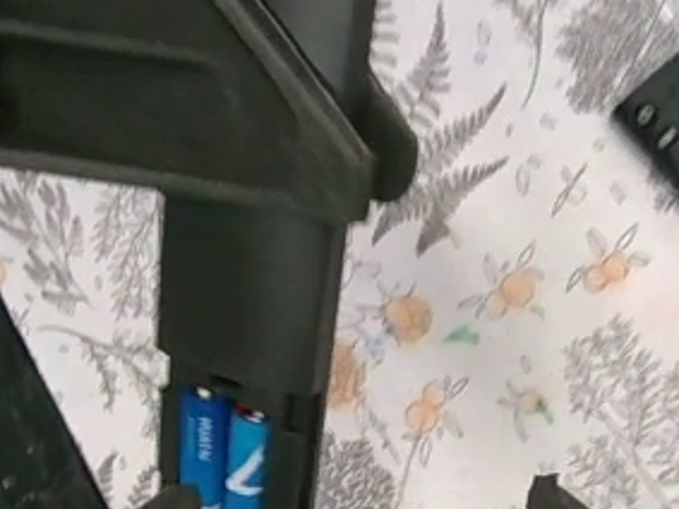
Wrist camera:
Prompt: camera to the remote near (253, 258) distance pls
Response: Around 18.3 cm

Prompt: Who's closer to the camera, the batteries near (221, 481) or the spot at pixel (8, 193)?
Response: The batteries near (221, 481)

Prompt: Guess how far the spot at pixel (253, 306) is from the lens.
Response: Around 18.5 cm

